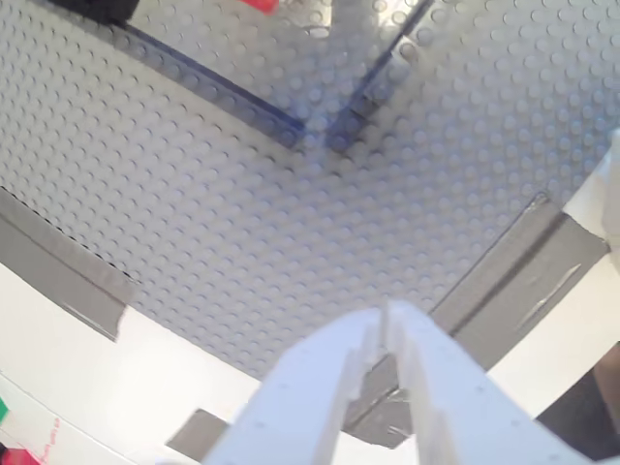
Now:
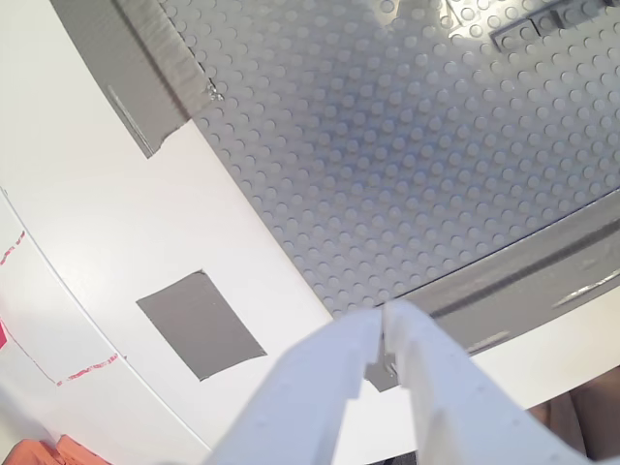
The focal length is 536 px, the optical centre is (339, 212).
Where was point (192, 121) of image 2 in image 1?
[129, 306]
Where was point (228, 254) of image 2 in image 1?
[214, 392]
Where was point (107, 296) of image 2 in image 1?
[147, 448]
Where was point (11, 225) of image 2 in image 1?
[50, 417]
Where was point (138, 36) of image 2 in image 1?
[55, 255]
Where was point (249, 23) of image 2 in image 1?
[124, 218]
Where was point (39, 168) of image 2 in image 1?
[46, 372]
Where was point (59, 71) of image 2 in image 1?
[18, 297]
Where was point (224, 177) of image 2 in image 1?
[177, 340]
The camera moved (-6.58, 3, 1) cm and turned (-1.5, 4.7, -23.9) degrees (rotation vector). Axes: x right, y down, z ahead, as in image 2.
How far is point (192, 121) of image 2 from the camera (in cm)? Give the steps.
In image 1: (129, 306)
Lens distortion: too large to triangulate
Estimated depth ≈ 21.7 cm
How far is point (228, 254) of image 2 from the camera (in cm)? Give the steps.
In image 1: (214, 392)
Lens distortion: too large to triangulate
Estimated depth ≈ 24.1 cm
